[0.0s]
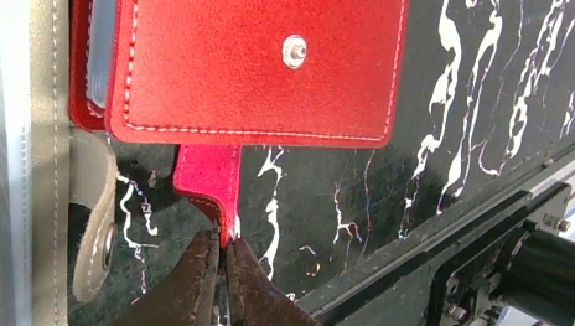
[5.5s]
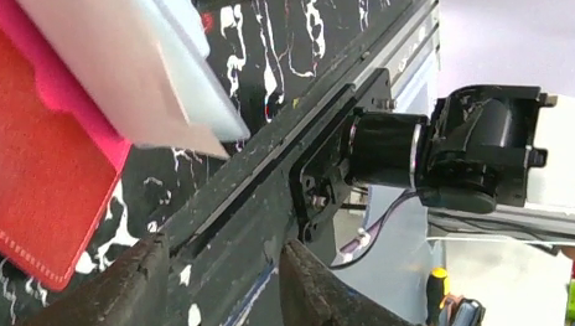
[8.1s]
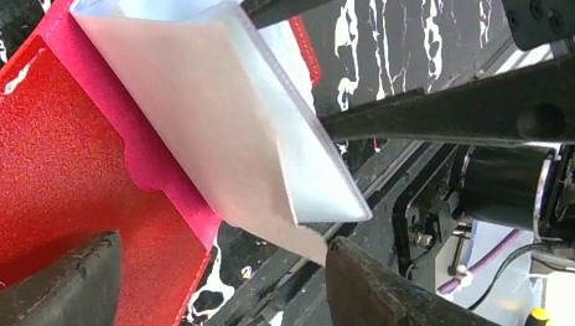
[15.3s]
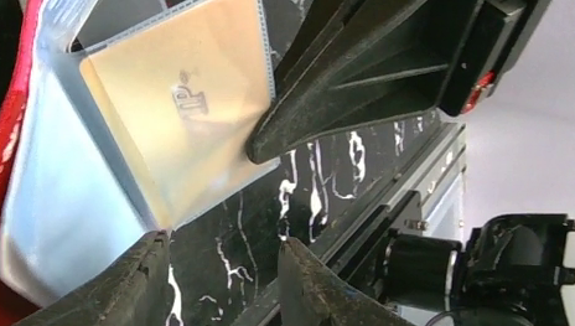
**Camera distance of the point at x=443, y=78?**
I'd estimate 21 cm.

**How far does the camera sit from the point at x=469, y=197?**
Its depth is about 74 cm.

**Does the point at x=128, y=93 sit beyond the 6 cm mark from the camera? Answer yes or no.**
yes

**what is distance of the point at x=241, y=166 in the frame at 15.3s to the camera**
The camera is 20 cm from the point at x=241, y=166 in the frame at 15.3s.

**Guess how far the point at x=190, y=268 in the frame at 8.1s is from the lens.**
Maybe 18 cm.

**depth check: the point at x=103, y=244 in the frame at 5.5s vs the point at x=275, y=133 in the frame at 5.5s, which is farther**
The point at x=275, y=133 in the frame at 5.5s is more distant.

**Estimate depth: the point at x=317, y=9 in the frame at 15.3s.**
Roughly 19 cm.

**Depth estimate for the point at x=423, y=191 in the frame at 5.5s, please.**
42 cm or so.

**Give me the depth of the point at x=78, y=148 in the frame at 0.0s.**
Around 14 cm.

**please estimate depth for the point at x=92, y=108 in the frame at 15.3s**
Its depth is about 15 cm.

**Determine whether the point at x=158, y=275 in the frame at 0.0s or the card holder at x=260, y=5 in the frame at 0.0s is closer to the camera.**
The card holder at x=260, y=5 in the frame at 0.0s sits closer.

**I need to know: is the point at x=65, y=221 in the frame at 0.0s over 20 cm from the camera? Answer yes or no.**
no

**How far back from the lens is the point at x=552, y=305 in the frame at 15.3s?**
Maybe 38 cm.

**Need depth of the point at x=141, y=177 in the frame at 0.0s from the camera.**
16 cm.

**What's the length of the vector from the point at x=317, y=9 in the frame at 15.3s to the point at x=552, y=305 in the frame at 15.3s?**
Around 29 cm.

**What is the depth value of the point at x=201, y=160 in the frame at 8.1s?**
It's roughly 16 cm from the lens.

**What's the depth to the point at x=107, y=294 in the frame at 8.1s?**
13 cm, roughly.

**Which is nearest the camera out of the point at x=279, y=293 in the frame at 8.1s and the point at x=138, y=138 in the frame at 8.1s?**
Looks like the point at x=138, y=138 in the frame at 8.1s.

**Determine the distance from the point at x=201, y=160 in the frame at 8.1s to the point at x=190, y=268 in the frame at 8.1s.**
That's roughly 4 cm.

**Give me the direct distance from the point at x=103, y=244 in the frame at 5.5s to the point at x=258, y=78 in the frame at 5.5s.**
Roughly 15 cm.

